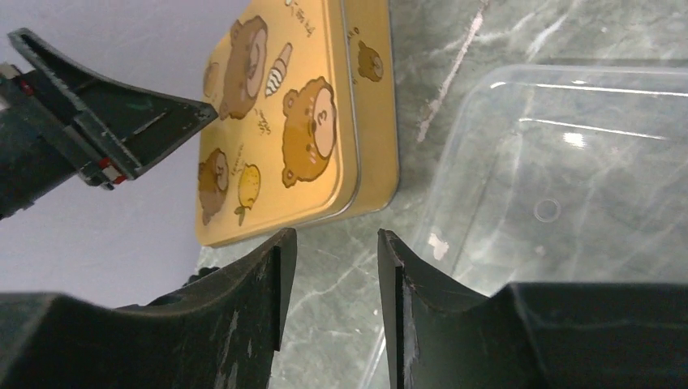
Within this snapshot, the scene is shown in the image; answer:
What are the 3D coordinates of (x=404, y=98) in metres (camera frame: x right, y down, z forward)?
(0.036, -0.062, 0.231)

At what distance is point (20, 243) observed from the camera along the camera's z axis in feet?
1.263

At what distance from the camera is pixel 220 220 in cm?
26.3

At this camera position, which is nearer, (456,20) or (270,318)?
(270,318)

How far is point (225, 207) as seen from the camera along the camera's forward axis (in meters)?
0.261

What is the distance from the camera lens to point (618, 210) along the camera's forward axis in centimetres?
13.4

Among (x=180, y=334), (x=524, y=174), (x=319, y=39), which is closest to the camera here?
(x=180, y=334)

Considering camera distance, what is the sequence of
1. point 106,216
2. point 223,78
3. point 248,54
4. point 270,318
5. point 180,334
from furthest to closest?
point 106,216
point 223,78
point 248,54
point 270,318
point 180,334

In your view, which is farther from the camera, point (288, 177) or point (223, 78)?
point (223, 78)

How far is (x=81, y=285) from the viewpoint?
438 mm

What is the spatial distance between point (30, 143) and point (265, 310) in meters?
0.231

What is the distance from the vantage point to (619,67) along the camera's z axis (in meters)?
0.141

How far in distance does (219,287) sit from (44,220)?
435 mm

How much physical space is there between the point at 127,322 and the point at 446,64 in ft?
0.683

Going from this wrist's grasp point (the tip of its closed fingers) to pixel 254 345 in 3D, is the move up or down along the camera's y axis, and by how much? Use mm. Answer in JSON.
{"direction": "down", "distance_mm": 18}

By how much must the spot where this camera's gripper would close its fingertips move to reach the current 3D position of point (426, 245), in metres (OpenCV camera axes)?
(0.049, 0.011, 0.050)

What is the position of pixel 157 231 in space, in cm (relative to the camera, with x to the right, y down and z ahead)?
(-25.3, 5.1, 45.9)

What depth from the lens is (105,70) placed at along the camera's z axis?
36.1cm

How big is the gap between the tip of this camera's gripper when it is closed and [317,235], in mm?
133

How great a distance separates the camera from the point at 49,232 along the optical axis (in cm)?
39.5

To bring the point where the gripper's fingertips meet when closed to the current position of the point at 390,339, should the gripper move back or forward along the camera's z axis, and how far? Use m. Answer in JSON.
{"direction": "back", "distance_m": 0.048}

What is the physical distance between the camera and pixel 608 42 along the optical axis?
0.478 ft

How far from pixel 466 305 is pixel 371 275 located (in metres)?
0.162

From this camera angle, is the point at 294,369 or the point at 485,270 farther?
the point at 294,369

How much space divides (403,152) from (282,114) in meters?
0.080

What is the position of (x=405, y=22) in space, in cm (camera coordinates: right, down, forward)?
(3.8, -11.8, 24.1)

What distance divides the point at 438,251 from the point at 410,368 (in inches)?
4.99
